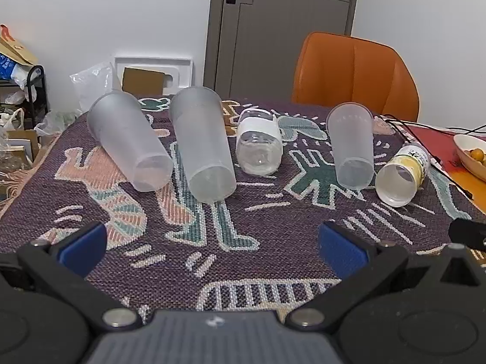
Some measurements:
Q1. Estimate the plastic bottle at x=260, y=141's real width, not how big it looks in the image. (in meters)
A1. 0.060

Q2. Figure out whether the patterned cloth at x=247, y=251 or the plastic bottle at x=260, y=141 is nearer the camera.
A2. patterned cloth

